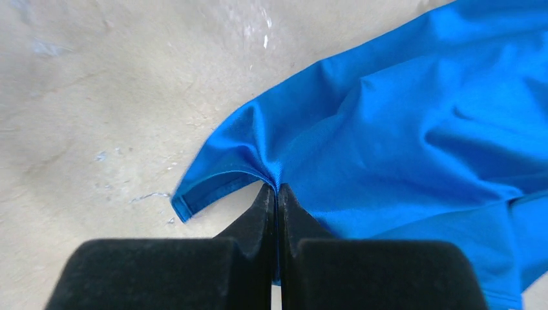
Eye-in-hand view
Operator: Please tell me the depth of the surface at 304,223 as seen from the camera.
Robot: 91 millimeters
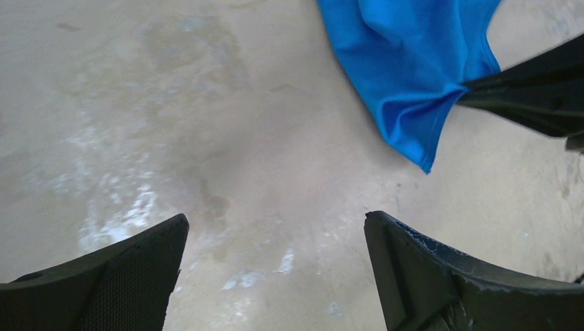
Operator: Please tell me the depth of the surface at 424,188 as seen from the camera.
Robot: 313 millimeters
